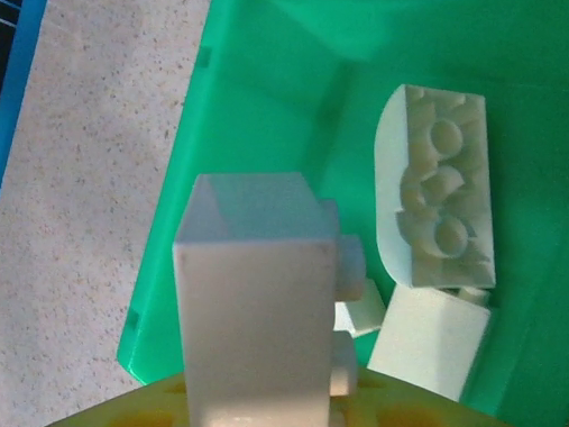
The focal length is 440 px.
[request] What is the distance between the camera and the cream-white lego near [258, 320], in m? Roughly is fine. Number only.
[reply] 0.06
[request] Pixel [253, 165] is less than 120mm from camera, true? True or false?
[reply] False.
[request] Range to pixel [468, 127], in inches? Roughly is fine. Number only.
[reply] 6
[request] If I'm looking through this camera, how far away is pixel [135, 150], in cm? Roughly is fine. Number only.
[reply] 29
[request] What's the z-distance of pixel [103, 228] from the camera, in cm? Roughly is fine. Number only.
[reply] 30
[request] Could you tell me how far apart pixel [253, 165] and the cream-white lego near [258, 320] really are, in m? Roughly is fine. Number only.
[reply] 0.10
